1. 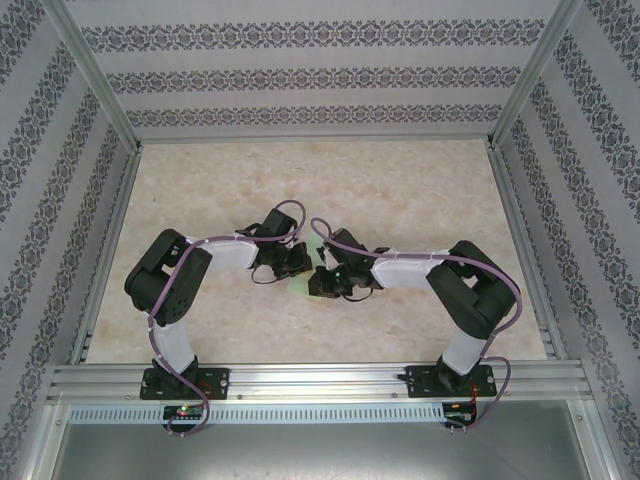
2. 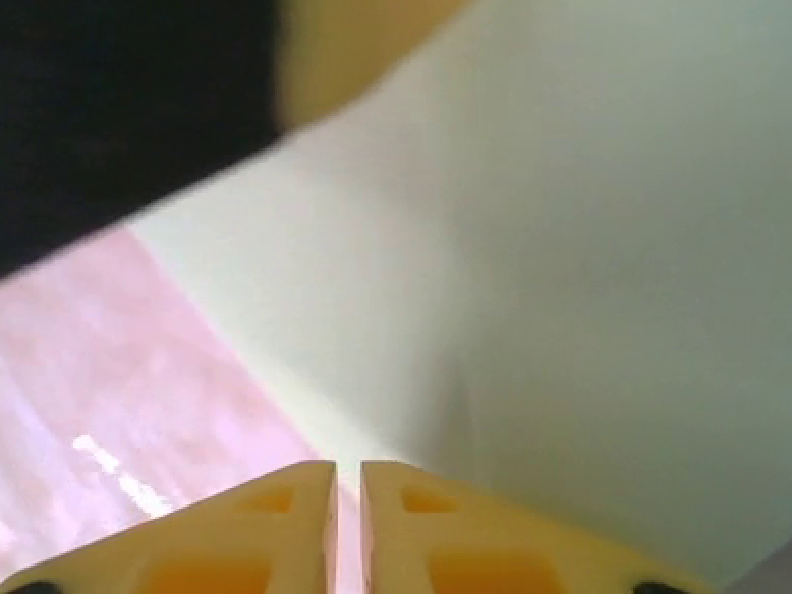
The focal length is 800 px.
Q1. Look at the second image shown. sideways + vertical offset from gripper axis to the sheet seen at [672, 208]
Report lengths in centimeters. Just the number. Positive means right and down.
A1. 2.9, -4.0

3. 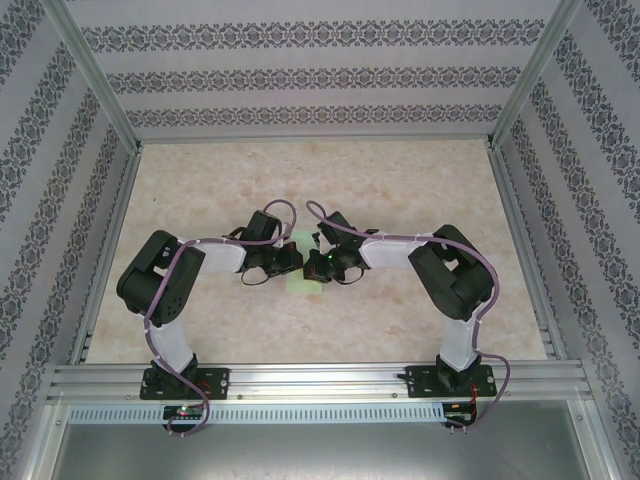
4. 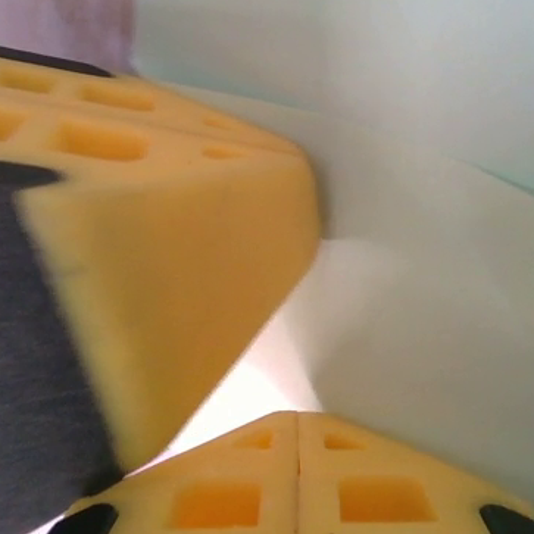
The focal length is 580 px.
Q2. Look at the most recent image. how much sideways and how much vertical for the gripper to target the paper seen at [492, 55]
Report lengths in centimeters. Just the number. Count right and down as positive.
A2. 1.9, -6.2

